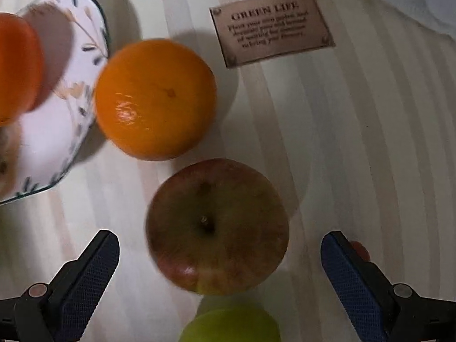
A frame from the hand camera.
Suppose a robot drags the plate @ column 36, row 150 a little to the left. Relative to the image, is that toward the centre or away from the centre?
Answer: Away from the centre
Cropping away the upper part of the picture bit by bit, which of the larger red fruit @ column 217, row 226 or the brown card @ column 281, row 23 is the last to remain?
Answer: The larger red fruit
